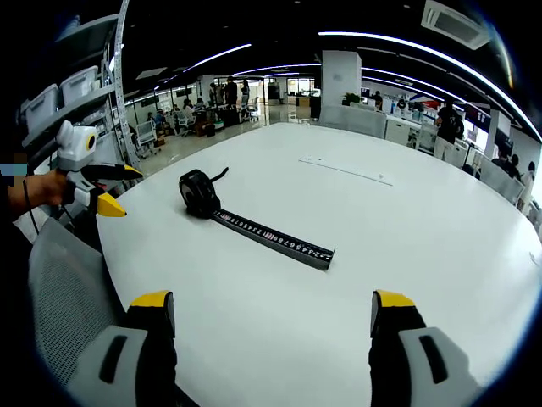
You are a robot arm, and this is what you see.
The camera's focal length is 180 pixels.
Query: What's farther from the viewpoint: the point at column 273, row 69 or the blade @ column 273, row 240?
Result: The point at column 273, row 69
Query: Find the real distance, not the image one, between the case @ column 199, row 192 and the blade @ column 273, row 240. Measure in m.
Result: 0.16m
Query: How far into the scene is the case @ column 199, row 192, counting from the camera, in m?
Result: 0.31m
Query: Compute the depth of the point at column 290, row 172 in camera coordinates. Measure in m.
Result: 0.48m
Query: In this picture, how far from the camera is the point at column 184, row 67, in m?
Result: 3.78m
Query: Find the distance between the point at column 290, row 172 and the point at column 218, row 116. Measure in m.
Result: 4.87m
